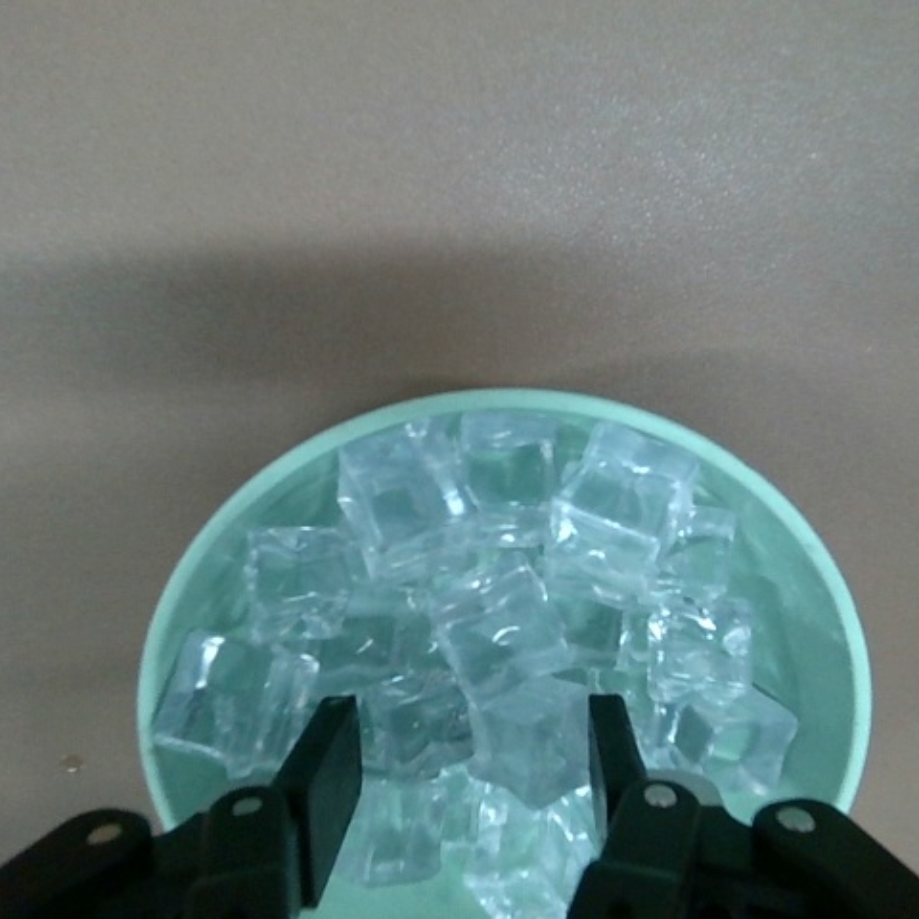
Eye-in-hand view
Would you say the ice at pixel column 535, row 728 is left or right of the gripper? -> right
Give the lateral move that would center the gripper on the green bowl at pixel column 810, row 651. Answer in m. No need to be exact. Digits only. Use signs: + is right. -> 0.07
